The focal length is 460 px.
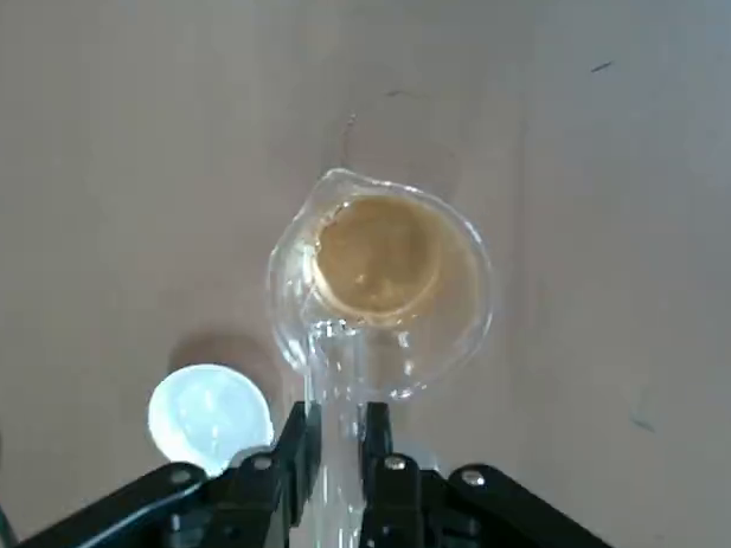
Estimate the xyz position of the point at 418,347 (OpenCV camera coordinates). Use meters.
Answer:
(0.029, 0.040, 0.249)

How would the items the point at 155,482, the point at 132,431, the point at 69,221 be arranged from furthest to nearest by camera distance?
the point at 132,431 → the point at 69,221 → the point at 155,482

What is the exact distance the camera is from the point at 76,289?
0.256m

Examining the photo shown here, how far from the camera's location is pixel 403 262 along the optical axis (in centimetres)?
23.7

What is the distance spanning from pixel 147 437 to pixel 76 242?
12.3 centimetres

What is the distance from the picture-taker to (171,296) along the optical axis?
10.09 inches

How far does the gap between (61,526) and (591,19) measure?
0.278 m

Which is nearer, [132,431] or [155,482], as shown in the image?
[155,482]

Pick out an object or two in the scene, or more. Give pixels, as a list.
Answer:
- glass tube (337,367)

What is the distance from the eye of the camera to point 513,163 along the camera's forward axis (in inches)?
9.44

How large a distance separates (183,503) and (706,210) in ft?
0.921

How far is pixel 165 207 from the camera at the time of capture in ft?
0.805

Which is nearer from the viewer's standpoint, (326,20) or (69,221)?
(326,20)

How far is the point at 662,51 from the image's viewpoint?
0.746 feet

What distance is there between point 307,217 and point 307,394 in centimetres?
11.8

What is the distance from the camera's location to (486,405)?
273 mm

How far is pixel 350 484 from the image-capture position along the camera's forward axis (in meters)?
0.131

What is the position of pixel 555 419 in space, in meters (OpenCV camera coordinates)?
(0.114, 0.088, 0.275)
